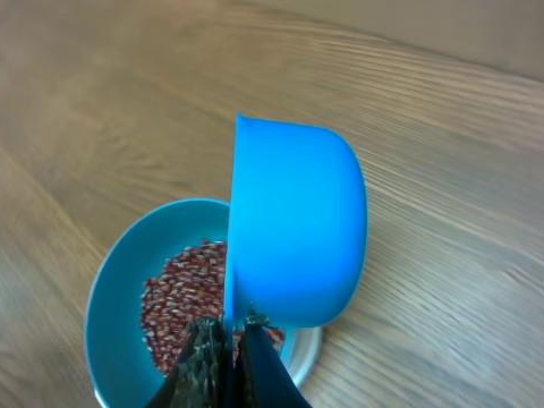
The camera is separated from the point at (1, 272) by 455 mm.
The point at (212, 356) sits 69 mm from the camera.
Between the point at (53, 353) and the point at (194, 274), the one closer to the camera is the point at (194, 274).
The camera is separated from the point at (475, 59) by 372 mm.
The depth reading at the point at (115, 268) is 295 mm.
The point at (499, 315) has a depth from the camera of 292 mm.
